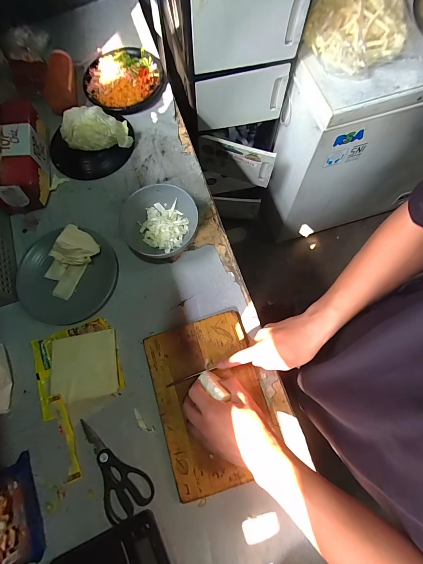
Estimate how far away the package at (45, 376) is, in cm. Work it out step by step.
Opposite edges: (37, 388), (118, 358)
Physical size ≈ 17.6 cm
Size in the image = √((118 − 37)² + (388 − 358)²) = 86 px
Focal length ≈ 280 px
Distance = focal length × physical size / size in the image = 280 × 17.6 / 86 = 57.3 cm
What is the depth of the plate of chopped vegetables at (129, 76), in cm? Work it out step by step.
Opposite edges: (83, 80), (165, 80)
Physical size ≈ 23.6 cm
Size in the image = 165 − 83 = 82 px
Distance = focal length × physical size / size in the image = 280 × 23.6 / 82 = 80.6 cm
